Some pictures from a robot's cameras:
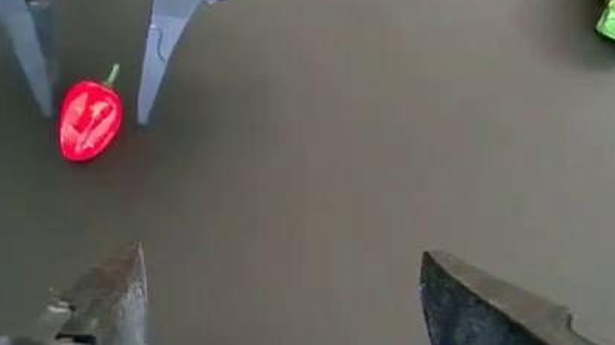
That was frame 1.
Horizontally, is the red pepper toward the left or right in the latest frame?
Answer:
left
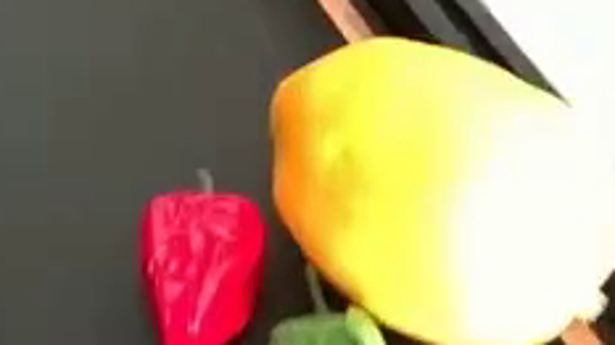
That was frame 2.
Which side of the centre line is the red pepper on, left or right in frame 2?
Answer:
left
